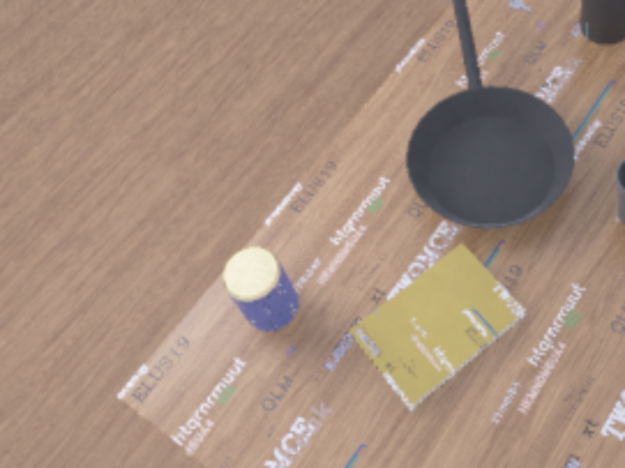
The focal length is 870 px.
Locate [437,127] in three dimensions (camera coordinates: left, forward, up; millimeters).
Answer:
(-184, 1274, 156)

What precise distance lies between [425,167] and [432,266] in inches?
6.39

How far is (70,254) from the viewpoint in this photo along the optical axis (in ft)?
7.255

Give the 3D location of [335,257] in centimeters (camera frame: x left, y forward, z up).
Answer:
(-3.4, 123.5, -3.1)

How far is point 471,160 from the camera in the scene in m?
1.253

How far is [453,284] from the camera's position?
1.159m

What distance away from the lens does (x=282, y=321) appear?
46.74 inches

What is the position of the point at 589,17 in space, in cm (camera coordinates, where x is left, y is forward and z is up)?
(-42.2, 126.0, 32.9)

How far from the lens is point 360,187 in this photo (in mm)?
1278

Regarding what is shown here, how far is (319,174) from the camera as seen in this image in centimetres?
130.5

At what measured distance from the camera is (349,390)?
3.751 ft

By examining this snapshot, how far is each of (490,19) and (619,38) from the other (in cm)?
21.5

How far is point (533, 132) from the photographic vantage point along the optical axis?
1251 millimetres

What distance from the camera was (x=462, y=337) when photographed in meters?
1.123
